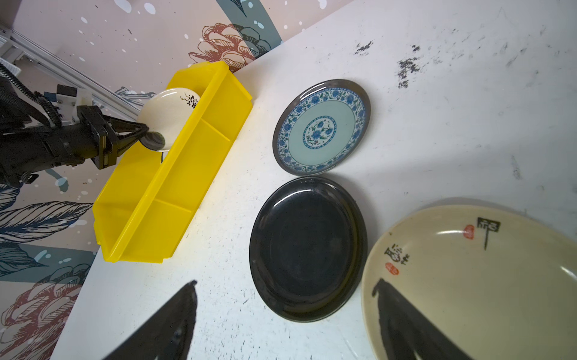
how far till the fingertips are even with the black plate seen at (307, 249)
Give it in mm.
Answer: roughly 118 mm
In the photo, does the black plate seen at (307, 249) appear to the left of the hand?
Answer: nope
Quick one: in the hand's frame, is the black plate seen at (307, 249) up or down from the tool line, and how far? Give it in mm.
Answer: down: 91 mm
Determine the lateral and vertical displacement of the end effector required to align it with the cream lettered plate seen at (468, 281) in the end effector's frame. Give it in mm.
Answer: right: 144 mm, down: 53 mm
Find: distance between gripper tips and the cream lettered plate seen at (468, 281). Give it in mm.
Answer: roughly 161 mm
